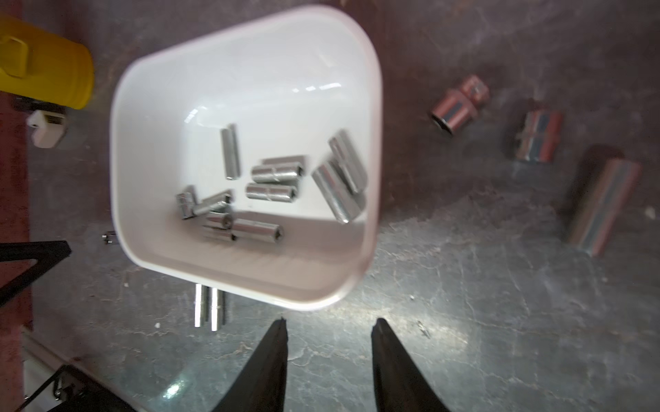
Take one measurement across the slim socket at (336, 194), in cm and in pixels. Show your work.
Actual size ≈ 4.6 cm
Edge pixels: (318, 167), (352, 219)
Size in pixels = √((352 − 318)² + (219 − 167)²) = 62 px
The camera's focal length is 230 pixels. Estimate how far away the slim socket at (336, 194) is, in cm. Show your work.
Distance = focal length × actual size / size in pixels = 230 × 4.6 / 62 = 17.1 cm
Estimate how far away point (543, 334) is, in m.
0.144
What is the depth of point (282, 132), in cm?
21.4
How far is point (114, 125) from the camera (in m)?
0.215
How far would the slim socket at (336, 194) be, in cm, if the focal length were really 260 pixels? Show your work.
Distance = focal length × actual size / size in pixels = 260 × 4.6 / 62 = 19.3 cm
